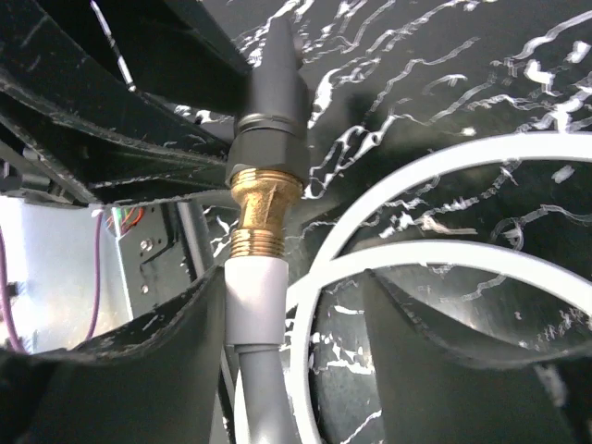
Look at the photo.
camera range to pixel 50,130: 107 mm
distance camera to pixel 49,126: 106 mm
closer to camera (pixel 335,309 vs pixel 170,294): Pixel 335,309
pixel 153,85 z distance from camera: 165 mm
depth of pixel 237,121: 132 mm
